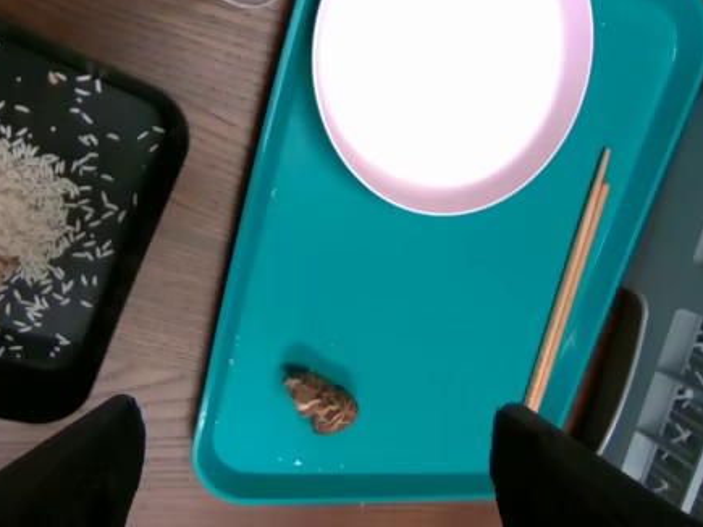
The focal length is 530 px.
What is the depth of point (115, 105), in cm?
27.5
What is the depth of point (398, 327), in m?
0.375
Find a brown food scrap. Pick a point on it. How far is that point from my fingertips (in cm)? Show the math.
Where the fingertips would meet: pixel (314, 422), depth ≈ 9.5 cm
Brown food scrap: pixel (324, 403), depth ≈ 34.0 cm
Forward = object depth − fingertip depth = 34.0 − 9.5 = 24.5 cm
Right of the fingertips ≈ 0.3 cm
Down from the fingertips ≈ 7.4 cm
Total distance = √(forward² + right² + down²) = √(24.5² + 0.3² + 7.4²) = 25.6 cm
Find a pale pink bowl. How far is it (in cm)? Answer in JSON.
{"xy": [453, 55], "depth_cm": 32.5}
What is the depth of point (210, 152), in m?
0.300
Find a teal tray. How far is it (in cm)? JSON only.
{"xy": [391, 298], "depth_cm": 36.6}
